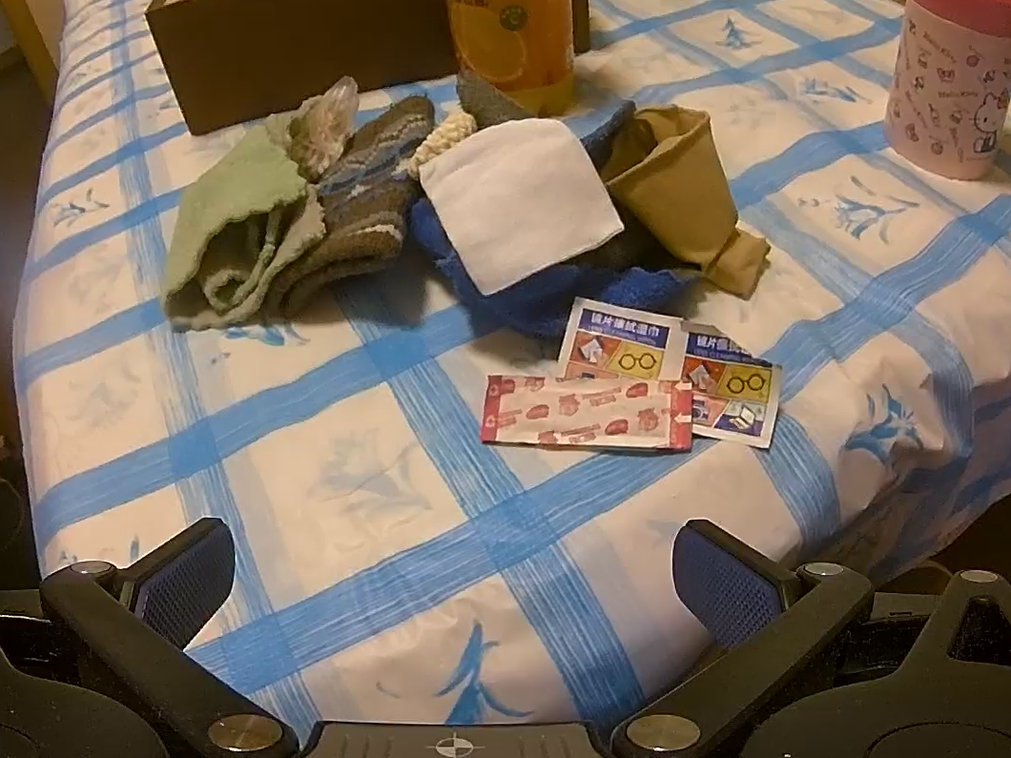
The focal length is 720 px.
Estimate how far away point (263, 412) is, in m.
0.34
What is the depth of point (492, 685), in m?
0.24
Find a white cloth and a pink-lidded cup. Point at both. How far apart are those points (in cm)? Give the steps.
White cloth: pixel (521, 197), depth ~ 30.8 cm
Pink-lidded cup: pixel (966, 4), depth ~ 29.8 cm
Offset across the image ~ 30.1 cm
Depth offset = 30.8 - 29.8 = 1.0 cm
Distance = sqrt(offset across the image**2 + depth offset**2) = sqrt(30.1**2 + 1.0**2) = 30.1 cm
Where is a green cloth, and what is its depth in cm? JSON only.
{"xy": [251, 215], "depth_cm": 36.6}
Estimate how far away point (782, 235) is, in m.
0.36
